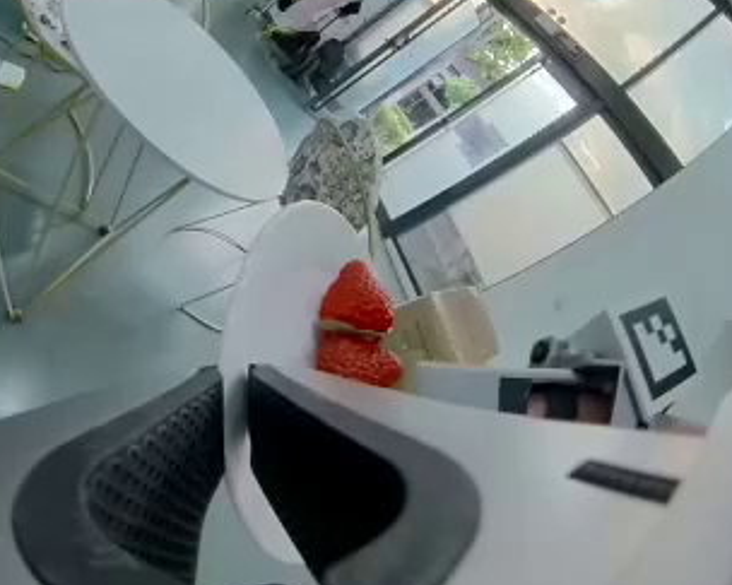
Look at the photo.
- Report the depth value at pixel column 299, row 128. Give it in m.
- I'd say 3.298 meters.
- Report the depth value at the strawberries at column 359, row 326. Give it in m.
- I'd say 0.165 meters.
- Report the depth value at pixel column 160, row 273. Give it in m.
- I'd say 1.073 meters.
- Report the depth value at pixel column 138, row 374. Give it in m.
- I'd say 0.883 meters.
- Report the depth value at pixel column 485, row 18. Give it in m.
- I'd say 3.523 meters.
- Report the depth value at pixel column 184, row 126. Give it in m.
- I'd say 0.394 meters.
